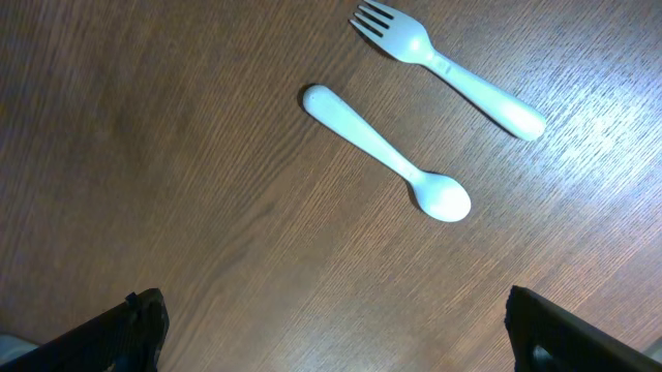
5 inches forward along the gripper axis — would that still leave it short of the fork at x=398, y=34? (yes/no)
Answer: Yes
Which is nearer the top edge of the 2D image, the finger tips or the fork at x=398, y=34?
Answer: The fork at x=398, y=34
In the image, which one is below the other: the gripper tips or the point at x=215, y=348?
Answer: The point at x=215, y=348
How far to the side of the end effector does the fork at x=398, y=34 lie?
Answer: 4 centimetres to the right
